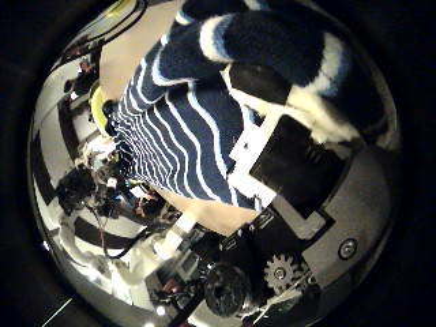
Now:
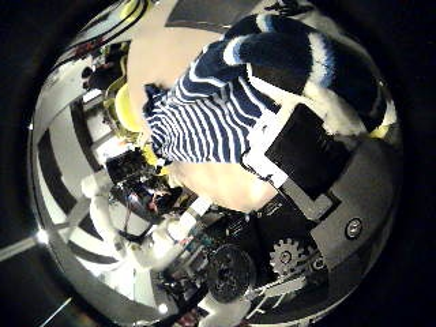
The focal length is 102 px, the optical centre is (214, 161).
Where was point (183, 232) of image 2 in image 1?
[170, 251]
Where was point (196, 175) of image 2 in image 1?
[176, 198]
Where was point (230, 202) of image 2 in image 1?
[218, 228]
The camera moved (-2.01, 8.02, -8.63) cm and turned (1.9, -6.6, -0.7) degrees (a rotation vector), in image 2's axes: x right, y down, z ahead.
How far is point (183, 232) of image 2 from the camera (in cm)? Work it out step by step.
In image 1: (170, 251)
Lens distortion: too large to triangulate
Depth: about 49.4 cm
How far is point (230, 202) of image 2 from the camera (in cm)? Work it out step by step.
In image 1: (218, 228)
Lens distortion: too large to triangulate
Depth: about 39.2 cm
